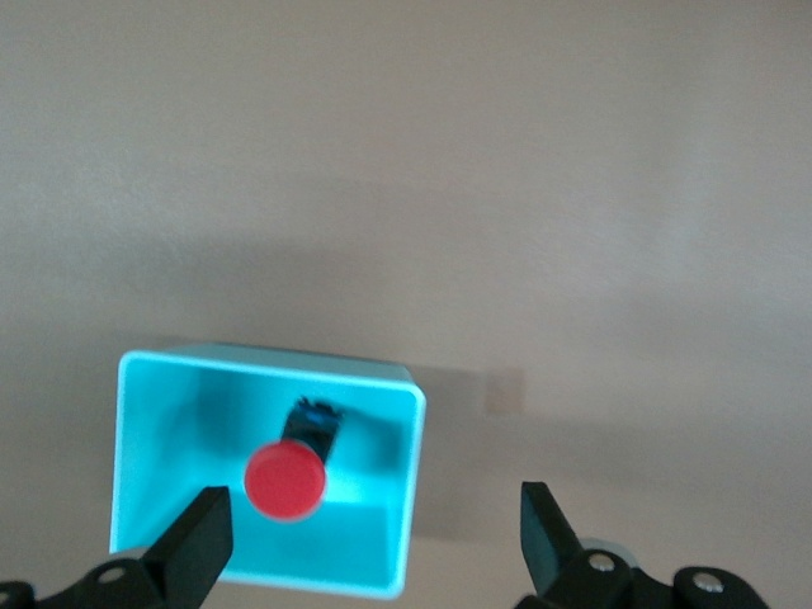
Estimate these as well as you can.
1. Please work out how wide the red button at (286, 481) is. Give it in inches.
Around 1.4 inches, I'd say.
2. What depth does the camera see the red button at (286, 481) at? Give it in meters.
I'd estimate 0.223 meters.
